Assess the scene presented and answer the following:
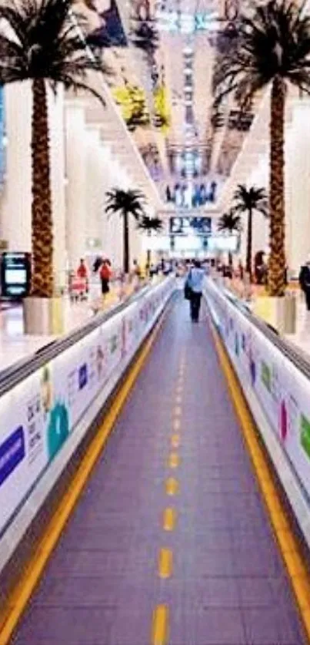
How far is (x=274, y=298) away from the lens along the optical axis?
2442cm

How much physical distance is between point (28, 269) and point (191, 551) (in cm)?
2610

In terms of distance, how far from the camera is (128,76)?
1849 inches

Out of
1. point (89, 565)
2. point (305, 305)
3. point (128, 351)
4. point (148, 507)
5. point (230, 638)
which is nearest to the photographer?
point (230, 638)

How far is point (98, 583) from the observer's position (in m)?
6.54

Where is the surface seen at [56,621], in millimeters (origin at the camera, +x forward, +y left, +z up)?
(5820, 532, -1612)

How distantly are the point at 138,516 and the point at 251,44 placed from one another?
62.9ft

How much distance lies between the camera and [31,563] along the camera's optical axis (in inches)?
273

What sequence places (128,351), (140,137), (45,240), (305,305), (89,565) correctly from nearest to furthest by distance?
(89,565)
(128,351)
(45,240)
(305,305)
(140,137)

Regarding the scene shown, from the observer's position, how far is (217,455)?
429 inches

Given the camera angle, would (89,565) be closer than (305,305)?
Yes

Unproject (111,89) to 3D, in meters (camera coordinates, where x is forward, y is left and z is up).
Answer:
(51.47, 2.09, 11.10)

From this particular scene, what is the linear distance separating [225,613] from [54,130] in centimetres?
3400

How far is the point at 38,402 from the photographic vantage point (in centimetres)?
788

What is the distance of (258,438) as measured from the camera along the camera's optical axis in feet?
38.4

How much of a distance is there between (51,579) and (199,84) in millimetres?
42613

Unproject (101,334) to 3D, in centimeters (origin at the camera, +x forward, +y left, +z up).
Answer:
(1384, 68, -15)

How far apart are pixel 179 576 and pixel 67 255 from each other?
138ft

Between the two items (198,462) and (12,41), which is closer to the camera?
(198,462)

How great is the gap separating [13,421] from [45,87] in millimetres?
18067

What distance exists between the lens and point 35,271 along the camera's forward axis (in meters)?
24.1

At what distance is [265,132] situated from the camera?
59281 mm
